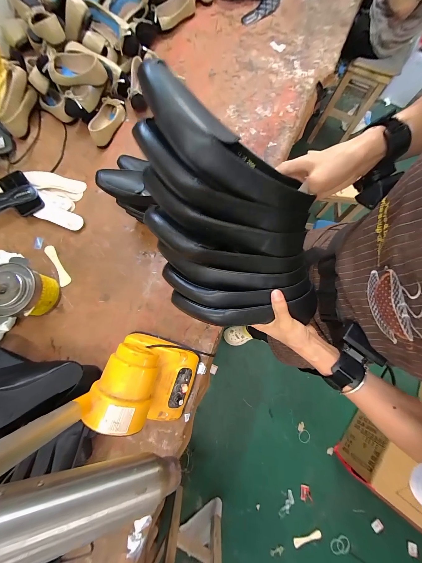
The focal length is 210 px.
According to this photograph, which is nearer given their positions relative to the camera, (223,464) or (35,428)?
(35,428)

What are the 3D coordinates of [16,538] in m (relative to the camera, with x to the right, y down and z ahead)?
(-0.150, 0.198, 0.158)

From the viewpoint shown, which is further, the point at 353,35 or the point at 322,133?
the point at 322,133

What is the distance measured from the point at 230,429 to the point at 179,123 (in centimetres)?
167.1

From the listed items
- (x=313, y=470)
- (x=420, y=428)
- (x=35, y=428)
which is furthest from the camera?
(x=313, y=470)

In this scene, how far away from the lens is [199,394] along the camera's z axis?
1.926ft

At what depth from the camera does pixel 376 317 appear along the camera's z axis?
0.815 feet

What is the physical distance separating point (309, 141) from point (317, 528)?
2.398 m

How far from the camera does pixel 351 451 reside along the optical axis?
1.088 meters

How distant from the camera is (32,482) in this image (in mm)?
183

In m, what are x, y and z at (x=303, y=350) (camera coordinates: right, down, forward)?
(0.137, 0.104, 0.307)

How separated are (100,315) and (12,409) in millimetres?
263

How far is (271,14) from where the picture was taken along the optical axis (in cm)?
88.1

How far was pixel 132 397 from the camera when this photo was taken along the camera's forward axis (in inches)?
15.68

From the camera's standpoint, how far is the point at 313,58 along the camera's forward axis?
837mm

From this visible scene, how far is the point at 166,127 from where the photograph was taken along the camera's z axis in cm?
20.5

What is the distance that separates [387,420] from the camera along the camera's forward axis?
0.263 m

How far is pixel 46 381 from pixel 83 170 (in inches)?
26.58

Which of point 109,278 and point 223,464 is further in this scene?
point 223,464

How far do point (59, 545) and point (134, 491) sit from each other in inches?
2.60

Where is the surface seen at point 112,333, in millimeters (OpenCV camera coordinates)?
(-287, 151, 598)

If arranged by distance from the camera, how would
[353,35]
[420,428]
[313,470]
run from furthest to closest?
1. [313,470]
2. [353,35]
3. [420,428]

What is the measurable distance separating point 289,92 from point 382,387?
3.401 ft
